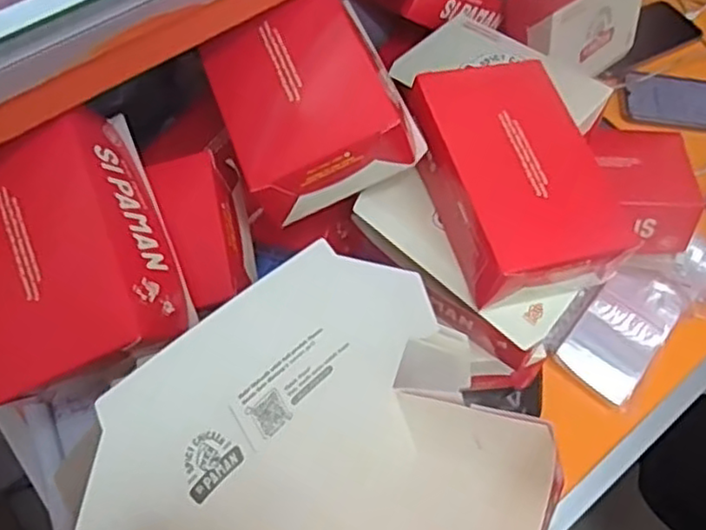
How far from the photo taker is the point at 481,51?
25.89 inches

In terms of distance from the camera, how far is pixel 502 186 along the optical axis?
484 millimetres

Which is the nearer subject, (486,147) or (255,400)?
(255,400)

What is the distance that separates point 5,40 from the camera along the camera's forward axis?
0.379 metres

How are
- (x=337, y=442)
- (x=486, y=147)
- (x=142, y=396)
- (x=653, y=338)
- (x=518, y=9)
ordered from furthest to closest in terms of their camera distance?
(x=518, y=9) → (x=653, y=338) → (x=486, y=147) → (x=337, y=442) → (x=142, y=396)

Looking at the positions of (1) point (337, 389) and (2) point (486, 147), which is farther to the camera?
(2) point (486, 147)

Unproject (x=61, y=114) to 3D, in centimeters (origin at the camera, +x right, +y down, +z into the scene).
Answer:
(-18.2, -9.4, 42.9)

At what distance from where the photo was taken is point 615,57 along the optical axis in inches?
32.50

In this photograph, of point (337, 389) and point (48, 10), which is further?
point (337, 389)

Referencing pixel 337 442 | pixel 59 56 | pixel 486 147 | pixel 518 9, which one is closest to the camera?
pixel 59 56

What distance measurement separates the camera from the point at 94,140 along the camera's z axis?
0.448 m

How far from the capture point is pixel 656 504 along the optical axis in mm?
1139

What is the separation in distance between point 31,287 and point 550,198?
34.7 centimetres

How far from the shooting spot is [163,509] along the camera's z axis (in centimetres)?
36.2

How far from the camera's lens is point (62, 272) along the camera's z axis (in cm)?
42.9

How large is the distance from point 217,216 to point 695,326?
46.5 centimetres

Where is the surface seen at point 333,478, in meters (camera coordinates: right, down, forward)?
(-0.013, 0.137, 0.444)

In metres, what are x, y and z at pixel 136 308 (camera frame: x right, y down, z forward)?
(-0.133, 0.027, 0.421)

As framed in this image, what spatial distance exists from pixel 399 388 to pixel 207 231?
17.3 cm

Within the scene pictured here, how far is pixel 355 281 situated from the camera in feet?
1.485

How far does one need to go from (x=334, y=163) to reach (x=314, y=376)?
0.142 meters

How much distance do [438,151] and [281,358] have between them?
197 millimetres

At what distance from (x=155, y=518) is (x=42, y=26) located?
0.911 ft
